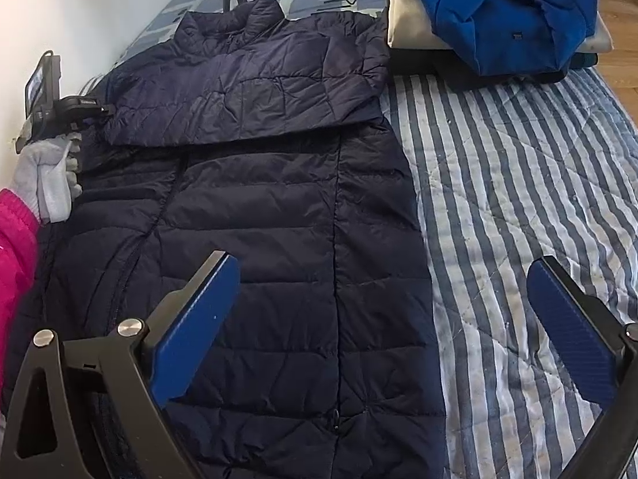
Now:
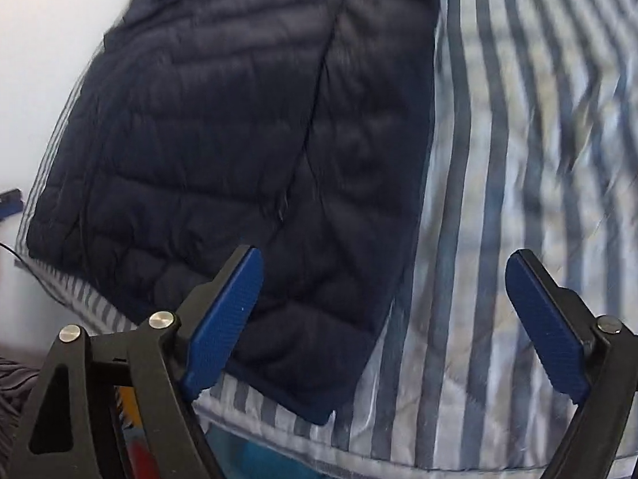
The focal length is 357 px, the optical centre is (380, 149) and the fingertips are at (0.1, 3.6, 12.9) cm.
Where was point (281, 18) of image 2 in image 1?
[277, 240]
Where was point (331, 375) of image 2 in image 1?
out of view
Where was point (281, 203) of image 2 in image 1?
[335, 419]
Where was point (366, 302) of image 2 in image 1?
[429, 472]
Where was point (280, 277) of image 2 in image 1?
[353, 470]
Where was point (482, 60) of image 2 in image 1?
[463, 283]
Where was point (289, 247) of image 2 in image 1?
[354, 449]
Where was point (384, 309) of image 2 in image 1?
[441, 472]
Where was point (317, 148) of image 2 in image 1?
[353, 374]
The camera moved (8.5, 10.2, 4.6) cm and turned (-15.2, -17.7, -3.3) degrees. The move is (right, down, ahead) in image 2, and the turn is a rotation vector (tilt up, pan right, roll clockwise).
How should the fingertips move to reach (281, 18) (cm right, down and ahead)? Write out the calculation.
Same point in image 1: (277, 240)
Lens distortion: too large to triangulate
Depth by eye ≈ 27.6 cm
Right of the camera ≈ -8.3 cm
Down from the camera ≈ -11.0 cm
Offset = (right, down, depth) - fingertips = (-8.3, -11.0, 27.6) - (0.1, 3.6, 12.9) = (-8.4, -14.6, 14.7) cm
Would the fingertips close on that exact spot? no
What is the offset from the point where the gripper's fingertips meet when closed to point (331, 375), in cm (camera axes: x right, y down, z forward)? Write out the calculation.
Same point in image 1: out of view, so can't triangulate
Depth by eye ≈ 14.4 cm
Right of the camera ≈ -2.3 cm
Down from the camera ≈ 10.7 cm
Offset = (right, down, depth) - fingertips = (-2.3, 10.7, 14.4) - (0.1, 3.6, 12.9) = (-2.4, 7.1, 1.5) cm
Would the fingertips close on that exact spot? no
